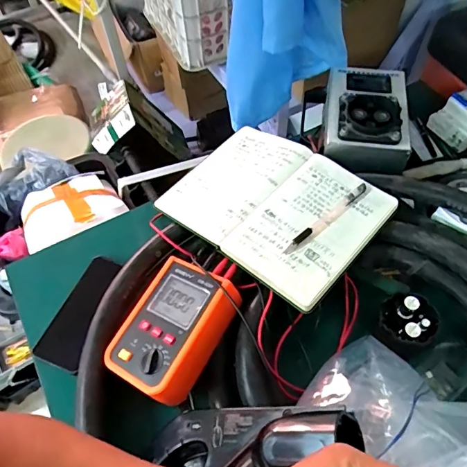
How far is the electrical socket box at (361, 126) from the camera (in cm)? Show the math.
Edges: (367, 68), (367, 172)
Real span ~ 16.2 cm
Span in pixels = 172 - 68 = 104 px
Focal length ~ 430 px
Depth = focal length * real span / span in pixels = 430 * 16.2 / 104 = 67.0 cm
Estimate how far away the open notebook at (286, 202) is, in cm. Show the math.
Edges: (210, 154), (355, 258)
Real span ~ 25.5 cm
Span in pixels = sqrt((355 - 210)**2 + (258 - 154)**2) = 178 px
Depth = focal length * real span / span in pixels = 430 * 25.5 / 178 = 61.6 cm
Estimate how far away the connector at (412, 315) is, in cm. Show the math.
Edges: (379, 319), (438, 319)
Real span ~ 7.3 cm
Span in pixels = 438 - 379 = 59 px
Depth = focal length * real span / span in pixels = 430 * 7.3 / 59 = 53.2 cm
